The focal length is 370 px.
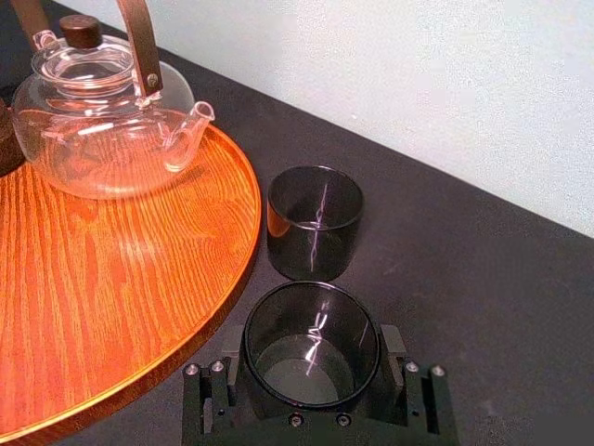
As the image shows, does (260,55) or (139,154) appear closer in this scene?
(139,154)

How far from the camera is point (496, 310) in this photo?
258mm

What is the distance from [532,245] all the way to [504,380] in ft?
0.443

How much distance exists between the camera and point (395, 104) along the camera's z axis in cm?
37.1

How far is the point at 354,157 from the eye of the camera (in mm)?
379

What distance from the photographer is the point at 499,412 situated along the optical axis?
20.9 centimetres

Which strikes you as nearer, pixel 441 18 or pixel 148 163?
pixel 148 163

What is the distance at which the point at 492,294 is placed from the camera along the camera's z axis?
10.55 inches

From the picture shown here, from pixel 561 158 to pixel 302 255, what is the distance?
241 millimetres

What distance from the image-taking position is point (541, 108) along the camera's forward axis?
295mm

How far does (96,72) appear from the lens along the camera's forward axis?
0.867 feet

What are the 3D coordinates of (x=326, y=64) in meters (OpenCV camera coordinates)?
(0.029, -0.179, 0.397)

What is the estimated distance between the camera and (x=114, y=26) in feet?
1.976

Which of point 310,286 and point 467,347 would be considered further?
point 467,347

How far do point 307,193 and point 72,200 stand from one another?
197mm

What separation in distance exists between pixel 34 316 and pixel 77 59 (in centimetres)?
18.4

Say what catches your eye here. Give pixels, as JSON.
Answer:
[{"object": "glass", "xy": [311, 343]}]

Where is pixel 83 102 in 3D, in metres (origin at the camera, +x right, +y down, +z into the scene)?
(-0.153, -0.090, 0.258)
